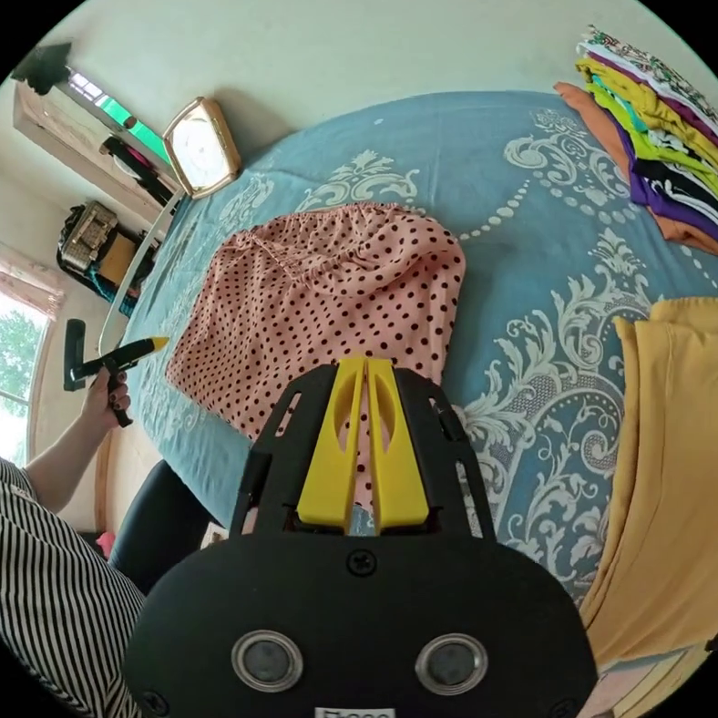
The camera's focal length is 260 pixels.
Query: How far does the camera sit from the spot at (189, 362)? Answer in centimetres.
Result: 45.4 cm.
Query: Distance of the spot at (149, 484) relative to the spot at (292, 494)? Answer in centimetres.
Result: 66.4 cm.
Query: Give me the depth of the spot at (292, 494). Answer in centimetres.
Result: 6.3 cm.
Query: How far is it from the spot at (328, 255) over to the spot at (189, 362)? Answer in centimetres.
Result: 34.6 cm.
